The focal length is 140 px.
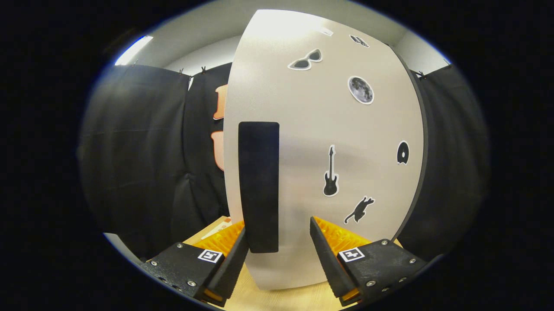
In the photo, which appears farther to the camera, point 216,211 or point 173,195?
point 216,211

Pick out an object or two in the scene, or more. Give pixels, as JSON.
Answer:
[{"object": "cat", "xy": [359, 210]}, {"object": "shoe cabinet door", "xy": [320, 129]}, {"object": "handle", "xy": [259, 185]}, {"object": "guitar", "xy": [331, 172]}, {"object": "moon", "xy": [361, 90]}]

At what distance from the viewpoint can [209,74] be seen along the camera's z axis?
80.0 centimetres

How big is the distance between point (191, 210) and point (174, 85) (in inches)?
44.25

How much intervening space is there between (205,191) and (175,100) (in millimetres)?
818

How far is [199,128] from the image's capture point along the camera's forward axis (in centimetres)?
83.1

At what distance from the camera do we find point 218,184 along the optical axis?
2.836 ft

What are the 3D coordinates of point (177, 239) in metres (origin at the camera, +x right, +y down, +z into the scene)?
(-0.768, 0.667, 0.678)

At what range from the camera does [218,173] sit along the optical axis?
2.801 ft

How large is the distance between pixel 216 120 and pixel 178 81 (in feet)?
2.009

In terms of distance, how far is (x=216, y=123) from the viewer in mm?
806

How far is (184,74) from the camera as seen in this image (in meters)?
0.763

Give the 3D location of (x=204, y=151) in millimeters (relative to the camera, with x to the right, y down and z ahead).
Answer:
(-502, -75, 844)

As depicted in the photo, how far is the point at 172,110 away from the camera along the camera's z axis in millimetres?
743

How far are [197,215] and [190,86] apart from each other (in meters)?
1.183

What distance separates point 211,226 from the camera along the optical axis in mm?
679
